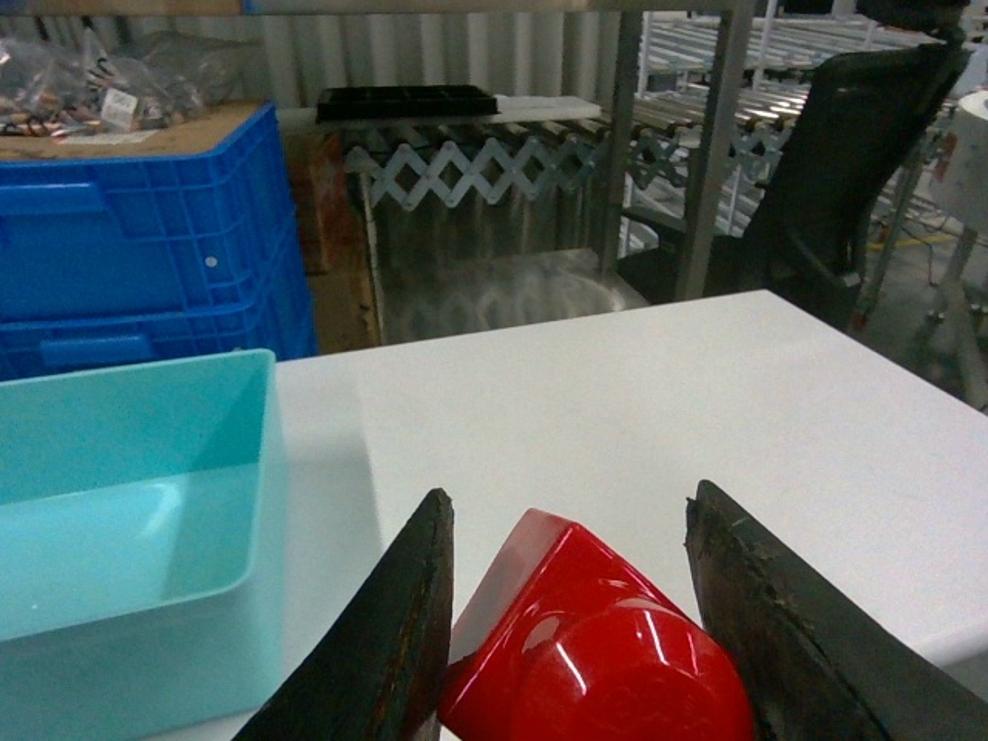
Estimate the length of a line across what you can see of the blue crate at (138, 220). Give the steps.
Real size ≈ 15.7 cm
Edges: (124, 158), (159, 313)
Apparent size = √((159 − 124)² + (313 − 158)²) = 159 px
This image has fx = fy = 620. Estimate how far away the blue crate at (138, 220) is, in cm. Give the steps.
Distance from the camera = focal length × real size / apparent size = 620 × 15.7 / 159 = 61.2 cm
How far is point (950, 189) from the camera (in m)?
1.57
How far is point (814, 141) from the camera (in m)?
1.10
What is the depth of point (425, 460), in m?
0.53
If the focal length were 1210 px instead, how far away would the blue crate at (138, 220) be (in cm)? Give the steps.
Distance from the camera = focal length × real size / apparent size = 1210 × 15.7 / 159 = 119.5 cm
